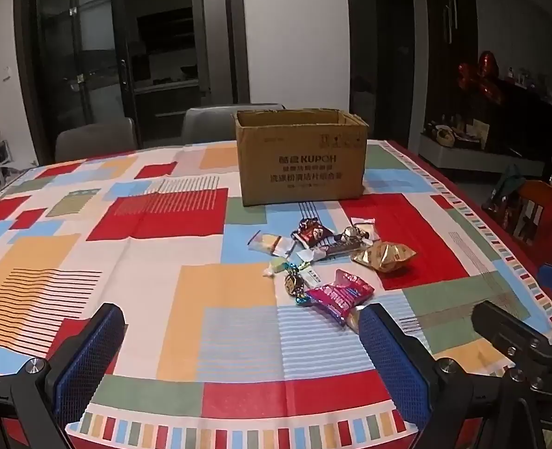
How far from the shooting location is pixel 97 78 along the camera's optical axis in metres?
1.401

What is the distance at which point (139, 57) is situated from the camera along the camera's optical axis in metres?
3.140

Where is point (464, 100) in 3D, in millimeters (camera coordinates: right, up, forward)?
(1951, 1222, 2226)

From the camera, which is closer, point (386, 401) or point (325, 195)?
point (386, 401)

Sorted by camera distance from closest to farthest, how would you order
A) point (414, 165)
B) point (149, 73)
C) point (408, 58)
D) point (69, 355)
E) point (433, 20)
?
1. point (69, 355)
2. point (414, 165)
3. point (433, 20)
4. point (408, 58)
5. point (149, 73)

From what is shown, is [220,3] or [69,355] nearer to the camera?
[69,355]

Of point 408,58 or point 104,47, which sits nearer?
point 104,47

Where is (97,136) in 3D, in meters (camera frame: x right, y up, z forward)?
(-0.653, 0.333, 0.876)

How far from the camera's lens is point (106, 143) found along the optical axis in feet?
2.894

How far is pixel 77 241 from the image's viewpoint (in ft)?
1.406

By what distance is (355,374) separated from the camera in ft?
0.820

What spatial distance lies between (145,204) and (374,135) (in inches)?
146.26

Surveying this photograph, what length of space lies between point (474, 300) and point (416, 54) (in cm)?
292.5

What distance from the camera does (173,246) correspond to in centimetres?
42.3

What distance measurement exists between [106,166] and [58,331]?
0.641m

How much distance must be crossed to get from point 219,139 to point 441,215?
0.737m

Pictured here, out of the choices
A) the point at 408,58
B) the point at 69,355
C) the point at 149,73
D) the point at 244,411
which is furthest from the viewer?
the point at 149,73

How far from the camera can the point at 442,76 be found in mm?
2146

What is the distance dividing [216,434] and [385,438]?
150 mm

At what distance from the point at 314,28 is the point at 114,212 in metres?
1.460

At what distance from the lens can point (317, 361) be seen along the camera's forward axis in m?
0.265

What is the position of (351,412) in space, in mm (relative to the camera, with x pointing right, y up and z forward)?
(75, -171, 216)

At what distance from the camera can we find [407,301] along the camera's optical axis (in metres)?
0.329
